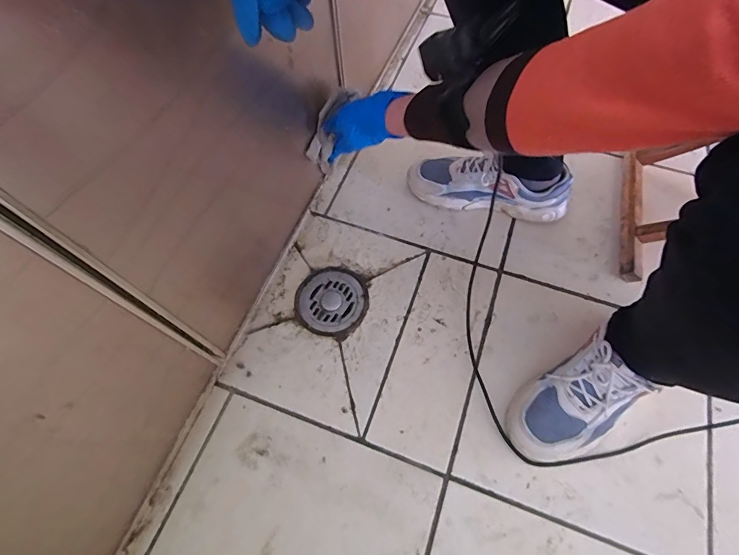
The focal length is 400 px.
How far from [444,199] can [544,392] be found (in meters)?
0.336

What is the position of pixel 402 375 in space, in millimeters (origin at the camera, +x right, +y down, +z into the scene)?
(48, 138, 568)

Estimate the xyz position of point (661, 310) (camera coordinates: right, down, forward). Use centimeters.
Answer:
(27.3, 3.0, 36.5)

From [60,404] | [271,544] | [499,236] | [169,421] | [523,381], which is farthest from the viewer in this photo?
[499,236]

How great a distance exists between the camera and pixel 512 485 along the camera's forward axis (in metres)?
0.506

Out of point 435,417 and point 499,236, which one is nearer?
point 435,417

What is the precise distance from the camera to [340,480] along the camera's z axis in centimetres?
51.8

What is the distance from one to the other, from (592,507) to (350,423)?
315 mm

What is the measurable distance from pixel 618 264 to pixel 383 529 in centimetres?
51.1

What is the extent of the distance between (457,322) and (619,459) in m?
0.264

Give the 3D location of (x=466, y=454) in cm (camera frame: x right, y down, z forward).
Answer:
(12.6, 22.8, 52.2)

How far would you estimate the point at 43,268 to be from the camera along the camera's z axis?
0.248 meters

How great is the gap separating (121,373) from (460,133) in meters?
0.361

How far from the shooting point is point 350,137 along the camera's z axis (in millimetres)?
497

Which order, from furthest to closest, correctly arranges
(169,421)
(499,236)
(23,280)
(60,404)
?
1. (499,236)
2. (169,421)
3. (60,404)
4. (23,280)

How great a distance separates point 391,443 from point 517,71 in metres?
0.451

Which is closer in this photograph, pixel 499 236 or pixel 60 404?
pixel 60 404

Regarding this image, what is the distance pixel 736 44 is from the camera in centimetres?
14.4

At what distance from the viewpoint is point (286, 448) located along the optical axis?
1.756ft

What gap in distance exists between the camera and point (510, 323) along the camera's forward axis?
59.9 centimetres

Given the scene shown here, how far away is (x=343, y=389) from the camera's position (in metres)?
0.564

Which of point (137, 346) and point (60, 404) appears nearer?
point (60, 404)

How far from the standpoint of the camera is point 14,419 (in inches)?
10.48
